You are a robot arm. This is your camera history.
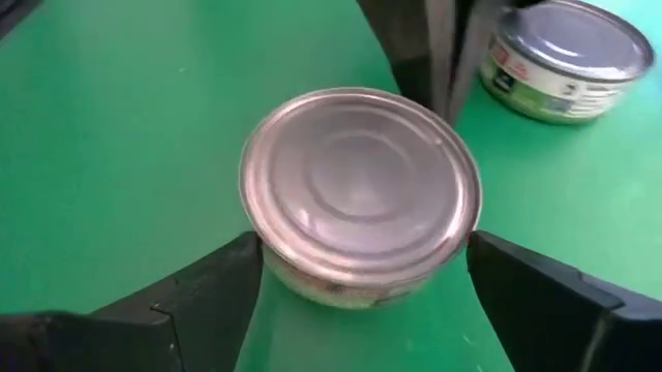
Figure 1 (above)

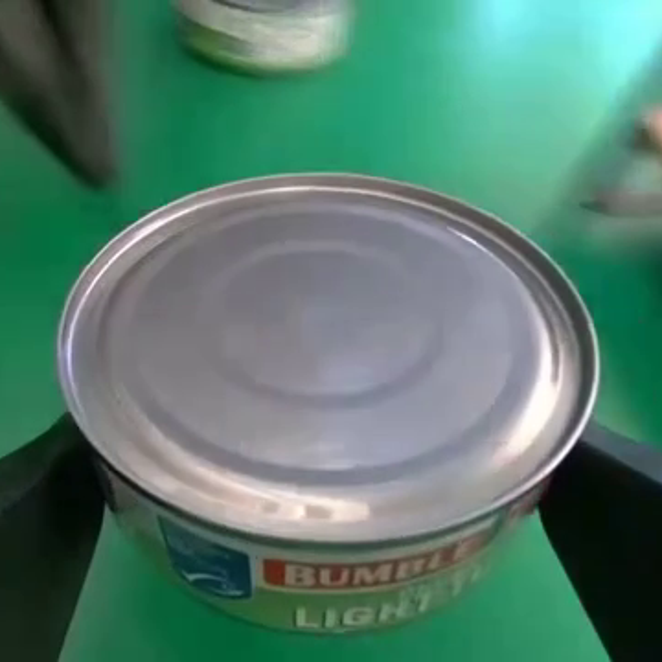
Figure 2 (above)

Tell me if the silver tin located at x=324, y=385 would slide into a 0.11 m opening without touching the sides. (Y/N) Y
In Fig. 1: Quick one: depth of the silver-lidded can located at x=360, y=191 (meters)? It's about 0.114 m away.
